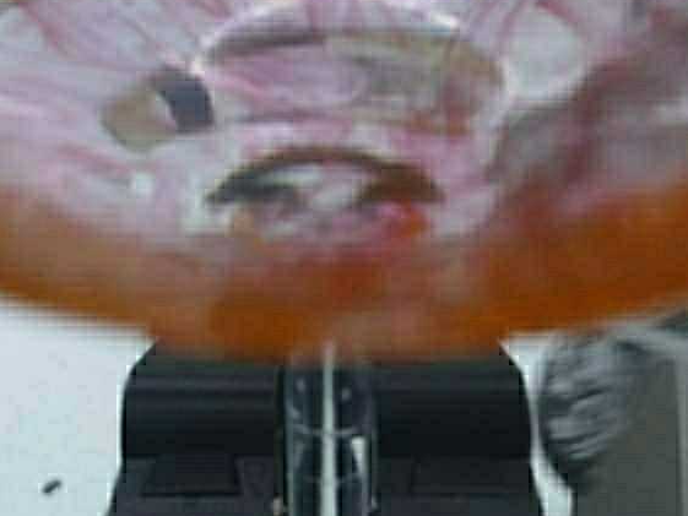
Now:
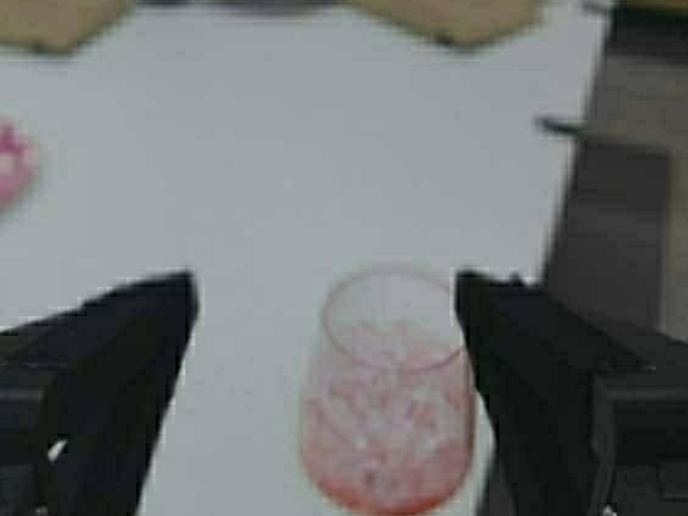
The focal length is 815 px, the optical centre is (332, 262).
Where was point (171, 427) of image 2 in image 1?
out of view
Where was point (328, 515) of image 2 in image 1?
out of view
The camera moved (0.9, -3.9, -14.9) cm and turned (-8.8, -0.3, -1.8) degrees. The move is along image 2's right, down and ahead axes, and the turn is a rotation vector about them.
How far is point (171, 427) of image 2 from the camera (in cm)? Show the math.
Match in image 1: out of view, so can't triangulate
Estimated depth ≈ 55.3 cm
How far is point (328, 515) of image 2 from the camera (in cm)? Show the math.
Match in image 1: out of view, so can't triangulate
Estimated depth ≈ 50.0 cm
